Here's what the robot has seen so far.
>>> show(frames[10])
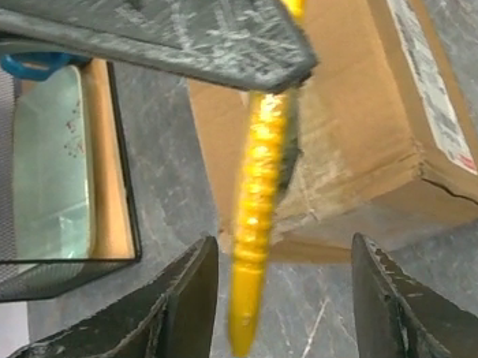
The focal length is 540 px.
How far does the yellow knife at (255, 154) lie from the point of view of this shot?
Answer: That's 120 mm.
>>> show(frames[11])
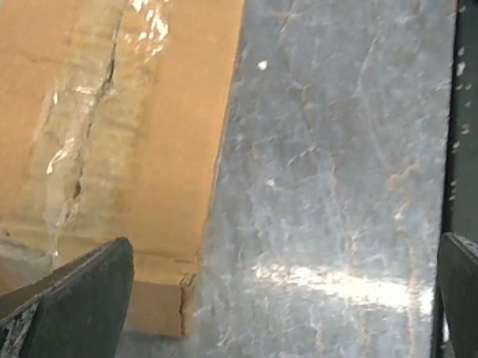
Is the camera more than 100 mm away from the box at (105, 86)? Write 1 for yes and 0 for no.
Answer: 1
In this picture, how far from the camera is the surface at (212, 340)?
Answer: 334 mm from the camera.
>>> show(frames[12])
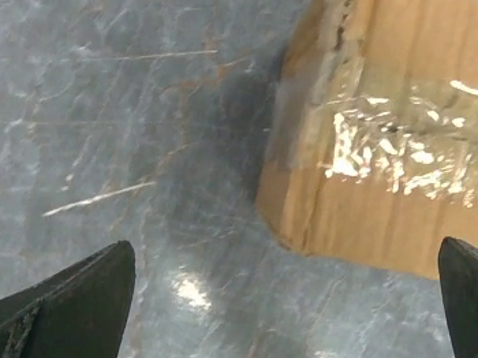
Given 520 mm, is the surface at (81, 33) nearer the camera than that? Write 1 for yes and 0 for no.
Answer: 1
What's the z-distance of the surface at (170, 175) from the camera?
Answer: Roughly 334 mm.
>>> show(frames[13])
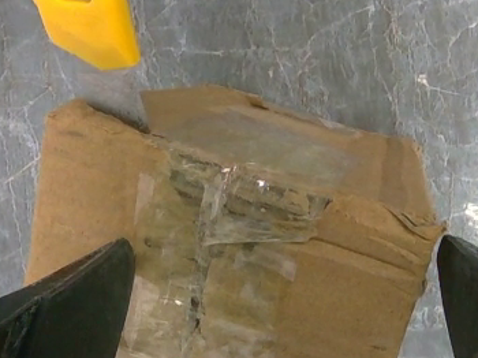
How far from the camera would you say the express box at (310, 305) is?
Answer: Roughly 140 mm.
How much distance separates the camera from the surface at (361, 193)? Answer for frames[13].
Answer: Maybe 136 mm.
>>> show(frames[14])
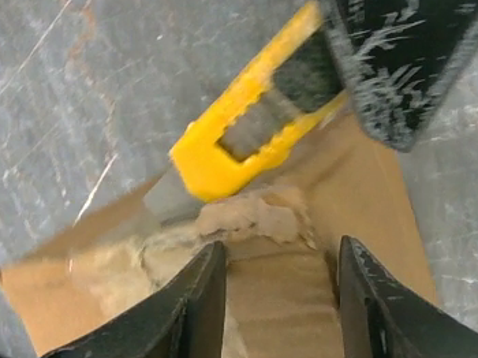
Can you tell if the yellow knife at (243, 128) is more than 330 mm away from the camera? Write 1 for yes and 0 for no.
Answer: 0
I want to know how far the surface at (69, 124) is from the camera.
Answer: 330 mm, roughly.
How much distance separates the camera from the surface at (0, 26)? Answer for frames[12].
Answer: 333 mm or so.
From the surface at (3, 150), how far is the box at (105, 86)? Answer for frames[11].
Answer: Approximately 50 mm.
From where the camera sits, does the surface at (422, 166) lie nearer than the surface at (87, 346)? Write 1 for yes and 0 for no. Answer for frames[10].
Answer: 0
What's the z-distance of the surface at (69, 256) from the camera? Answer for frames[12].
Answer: About 333 mm.
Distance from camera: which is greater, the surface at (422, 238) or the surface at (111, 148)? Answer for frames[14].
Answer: The surface at (111, 148), I'd say.
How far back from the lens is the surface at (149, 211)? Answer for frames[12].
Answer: 334 mm.
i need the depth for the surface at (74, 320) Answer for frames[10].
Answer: It's 586 mm away.
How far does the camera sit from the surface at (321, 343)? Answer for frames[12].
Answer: I'd estimate 335 mm.
